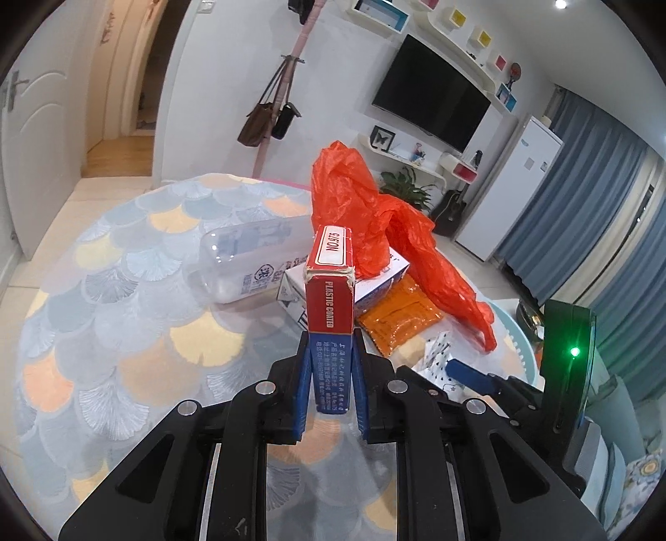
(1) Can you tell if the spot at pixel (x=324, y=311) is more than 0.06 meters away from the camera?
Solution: Yep
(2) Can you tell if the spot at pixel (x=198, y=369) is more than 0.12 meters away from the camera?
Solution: Yep
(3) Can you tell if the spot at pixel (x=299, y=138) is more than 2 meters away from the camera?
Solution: Nope
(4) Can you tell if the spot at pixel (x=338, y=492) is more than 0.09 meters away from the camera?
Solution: Yep
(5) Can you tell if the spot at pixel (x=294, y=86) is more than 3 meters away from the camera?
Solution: Nope
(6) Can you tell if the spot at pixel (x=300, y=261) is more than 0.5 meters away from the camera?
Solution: Nope
